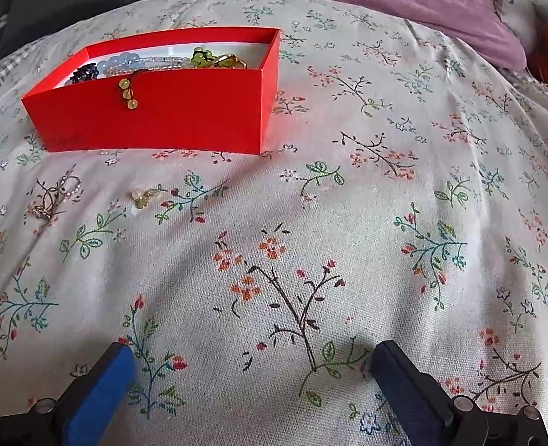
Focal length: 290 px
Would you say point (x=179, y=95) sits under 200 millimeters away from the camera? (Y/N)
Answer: Y
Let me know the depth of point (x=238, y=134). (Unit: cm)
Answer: Roughly 16.0 centimeters.
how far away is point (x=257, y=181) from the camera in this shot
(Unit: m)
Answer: It's 0.147 meters away.
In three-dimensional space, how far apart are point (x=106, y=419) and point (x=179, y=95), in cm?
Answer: Roughly 15.3 centimeters.
